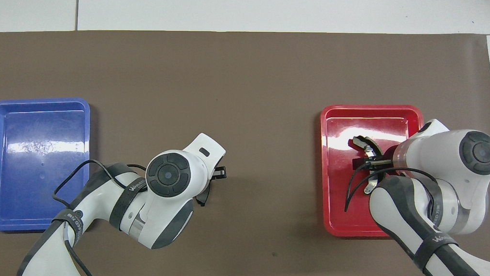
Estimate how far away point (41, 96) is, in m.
0.88
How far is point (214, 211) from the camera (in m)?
0.85
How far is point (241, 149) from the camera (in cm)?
86.9
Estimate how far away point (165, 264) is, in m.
0.84
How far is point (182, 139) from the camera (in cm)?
87.5
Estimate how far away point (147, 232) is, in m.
0.54
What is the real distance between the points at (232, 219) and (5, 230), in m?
0.57
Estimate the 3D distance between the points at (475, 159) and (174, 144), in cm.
62.6
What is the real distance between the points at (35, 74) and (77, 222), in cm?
58.8
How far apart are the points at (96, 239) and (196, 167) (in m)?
0.45
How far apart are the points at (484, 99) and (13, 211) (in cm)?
126.7
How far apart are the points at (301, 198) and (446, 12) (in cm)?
66.1
